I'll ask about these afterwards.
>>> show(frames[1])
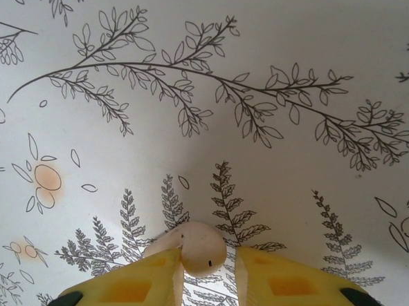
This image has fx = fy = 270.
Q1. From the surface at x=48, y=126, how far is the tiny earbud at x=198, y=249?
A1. They're about 7.0 centimeters apart.

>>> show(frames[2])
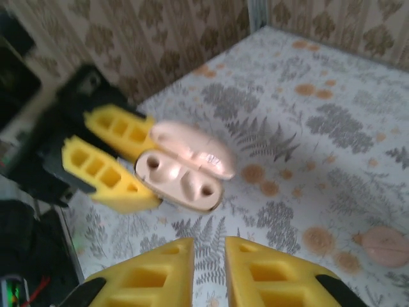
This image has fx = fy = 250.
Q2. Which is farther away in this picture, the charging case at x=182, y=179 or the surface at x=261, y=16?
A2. It's the surface at x=261, y=16.

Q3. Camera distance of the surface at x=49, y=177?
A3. The camera is 17.2 centimeters from the surface at x=49, y=177.

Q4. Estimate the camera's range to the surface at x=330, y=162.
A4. 41.9 centimeters.

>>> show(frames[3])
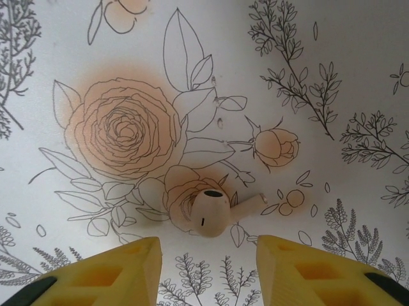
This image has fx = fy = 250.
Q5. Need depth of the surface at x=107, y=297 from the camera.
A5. About 5.6 centimeters.

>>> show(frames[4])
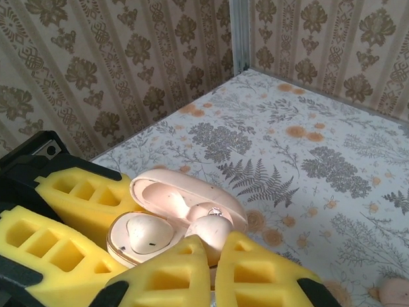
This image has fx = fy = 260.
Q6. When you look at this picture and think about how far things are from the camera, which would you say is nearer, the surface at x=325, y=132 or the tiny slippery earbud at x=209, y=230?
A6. That's the tiny slippery earbud at x=209, y=230.

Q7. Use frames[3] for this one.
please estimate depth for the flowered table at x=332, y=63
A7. I'd say 9.2 centimeters.

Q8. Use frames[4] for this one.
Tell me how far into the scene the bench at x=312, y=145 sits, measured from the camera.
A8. I'd estimate 51.9 centimeters.

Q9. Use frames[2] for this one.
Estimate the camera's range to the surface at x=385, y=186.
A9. Maybe 37.3 centimeters.

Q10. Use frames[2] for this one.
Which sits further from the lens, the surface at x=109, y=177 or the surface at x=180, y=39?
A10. The surface at x=180, y=39, I'd say.

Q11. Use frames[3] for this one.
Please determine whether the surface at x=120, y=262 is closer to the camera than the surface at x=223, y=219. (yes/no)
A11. Yes.

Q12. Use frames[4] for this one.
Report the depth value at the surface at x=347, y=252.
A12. Its depth is about 36.2 centimeters.

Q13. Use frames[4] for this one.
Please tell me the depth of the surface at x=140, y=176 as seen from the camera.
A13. 11.0 centimeters from the camera.

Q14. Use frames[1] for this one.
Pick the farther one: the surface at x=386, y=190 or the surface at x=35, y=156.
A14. The surface at x=35, y=156 is further.

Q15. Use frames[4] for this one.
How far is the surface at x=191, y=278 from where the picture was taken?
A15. Roughly 6.5 centimeters.

